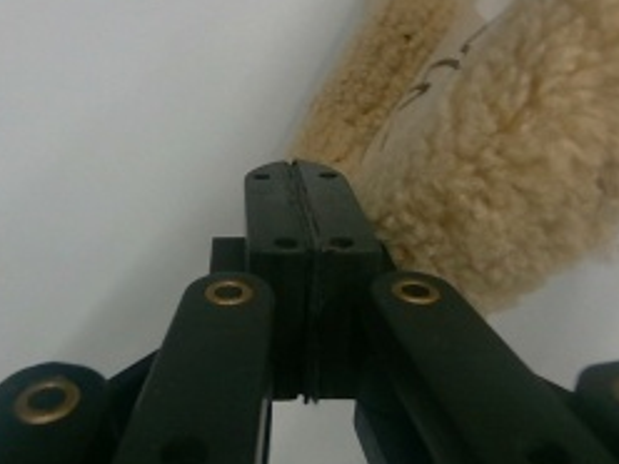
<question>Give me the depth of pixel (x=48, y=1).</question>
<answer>Roughly 198 millimetres.</answer>
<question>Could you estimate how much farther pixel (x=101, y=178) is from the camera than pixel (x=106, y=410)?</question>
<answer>Roughly 114 millimetres.</answer>
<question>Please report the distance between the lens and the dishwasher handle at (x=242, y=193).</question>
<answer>Not in the image.</answer>
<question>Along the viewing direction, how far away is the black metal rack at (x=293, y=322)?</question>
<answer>No black metal rack in view.</answer>
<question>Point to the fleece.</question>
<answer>(x=535, y=120)</answer>
